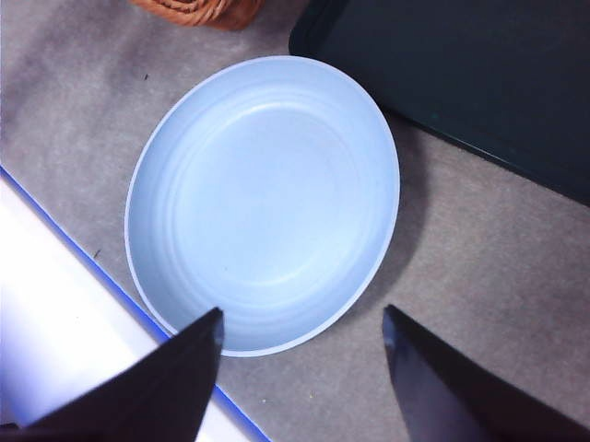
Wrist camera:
between the black tray located at (490, 74) and the plate located at (261, 211), the one closer to the fingertips is the plate.
In this photo, the way the black tray located at (490, 74) must go, left or right, to reach the basket located at (222, 14) is left.
The way the plate located at (261, 211) must go, vertically in the frame, to land at the basket located at (222, 14) is up.
